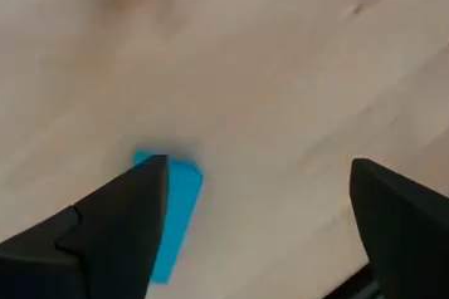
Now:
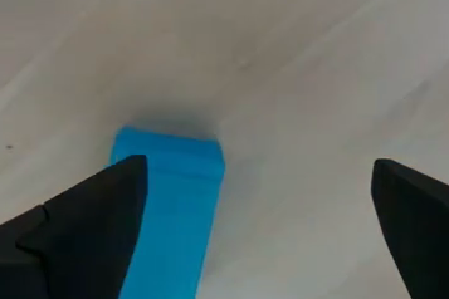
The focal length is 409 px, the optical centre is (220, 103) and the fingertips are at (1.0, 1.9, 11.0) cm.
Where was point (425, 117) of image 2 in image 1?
[323, 162]
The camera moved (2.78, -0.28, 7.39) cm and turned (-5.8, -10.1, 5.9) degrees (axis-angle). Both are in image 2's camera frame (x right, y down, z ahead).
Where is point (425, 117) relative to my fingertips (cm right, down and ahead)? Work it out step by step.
Same point in image 1: (323, 162)
Lens distortion: small, but the parallax is too slight for a reliable depth
Estimated depth: about 14.6 cm
Right of the camera = (x - centre x) * depth / focal length = (425 - 220) * 14.6 / 409 = 7.3 cm
Down from the camera = (y - centre y) * depth / focal length = (117 - 103) * 14.6 / 409 = 0.5 cm
From the fingertips = (right, down, depth) - fingertips = (7.3, 0.5, 14.6) - (1.0, 1.9, 11.0) = (6.3, -1.4, 3.6) cm
Between the fingers? no
